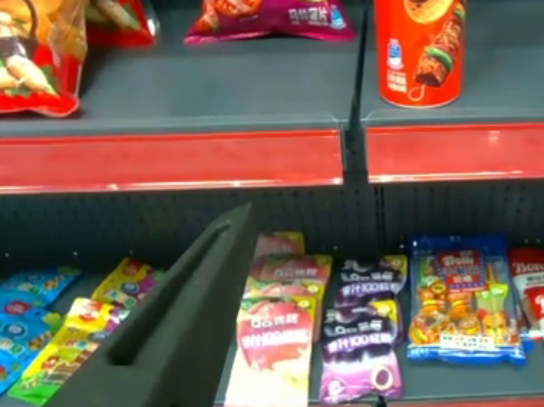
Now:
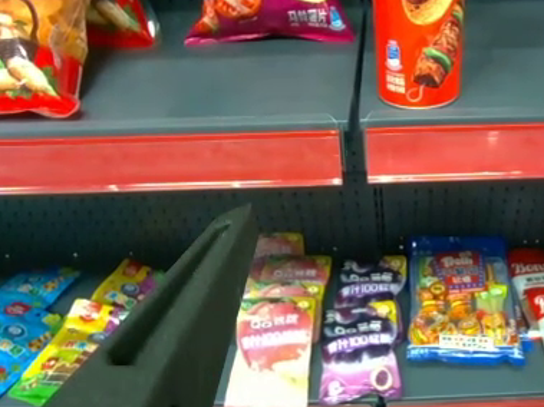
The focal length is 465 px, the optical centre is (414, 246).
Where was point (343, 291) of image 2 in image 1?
[344, 290]
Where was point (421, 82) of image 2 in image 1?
[422, 81]
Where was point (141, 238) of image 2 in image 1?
[141, 237]
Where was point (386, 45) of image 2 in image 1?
[388, 43]
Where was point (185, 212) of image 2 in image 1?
[186, 211]
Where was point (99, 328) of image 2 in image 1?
[100, 327]
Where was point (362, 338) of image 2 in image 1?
[362, 338]
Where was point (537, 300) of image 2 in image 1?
[538, 299]
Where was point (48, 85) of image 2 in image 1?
[47, 83]
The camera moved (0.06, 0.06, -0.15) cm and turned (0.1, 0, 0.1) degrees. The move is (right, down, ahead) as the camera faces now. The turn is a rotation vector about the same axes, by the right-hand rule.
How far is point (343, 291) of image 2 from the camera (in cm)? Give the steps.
Match in image 1: (344, 290)
Lens distortion: small
With the camera's turn undone = (344, 290) rotated by (-0.1, 0, -0.1) degrees = (344, 291)
Shift in x = 344 - 343 = 1 px, too small to triangulate
Depth by eye: about 73.3 cm
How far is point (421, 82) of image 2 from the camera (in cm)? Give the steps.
Match in image 1: (422, 81)
Lens distortion: small
With the camera's turn undone = (422, 81) rotated by (-0.1, 0, -0.1) degrees = (422, 82)
Shift in x = 422 - 421 = 1 px, too small to triangulate
Depth by eye: about 33.7 cm
